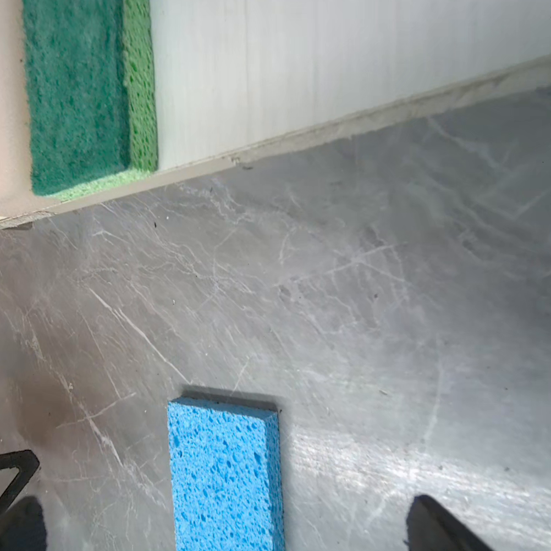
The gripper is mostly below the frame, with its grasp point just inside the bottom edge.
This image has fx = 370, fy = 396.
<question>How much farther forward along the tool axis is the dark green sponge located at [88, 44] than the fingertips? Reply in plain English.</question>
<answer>To be level with the dark green sponge located at [88, 44], the gripper must still advance 12.3 centimetres.</answer>
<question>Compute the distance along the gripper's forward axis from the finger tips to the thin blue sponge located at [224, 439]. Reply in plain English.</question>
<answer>Along the gripper's pointing direction, the thin blue sponge located at [224, 439] lies ahead of the fingertips by 10.1 centimetres.</answer>
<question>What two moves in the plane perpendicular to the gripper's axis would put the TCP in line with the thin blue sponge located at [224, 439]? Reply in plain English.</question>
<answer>The in-plane displacement from the gripper axis to the thin blue sponge located at [224, 439] amounts to 0.3 centimetres left and 7.6 centimetres down.</answer>
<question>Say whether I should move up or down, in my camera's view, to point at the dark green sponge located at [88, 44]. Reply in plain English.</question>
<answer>To aim directly at the dark green sponge located at [88, 44], the end effector must shift, in its own camera frame, up.</answer>
